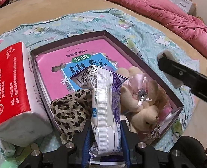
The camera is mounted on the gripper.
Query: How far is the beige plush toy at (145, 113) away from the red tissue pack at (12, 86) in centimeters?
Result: 18.3
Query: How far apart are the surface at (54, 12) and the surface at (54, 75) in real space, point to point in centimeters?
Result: 48.9
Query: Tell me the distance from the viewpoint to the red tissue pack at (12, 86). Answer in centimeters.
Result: 11.7
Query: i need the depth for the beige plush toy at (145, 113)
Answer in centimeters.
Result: 14.6
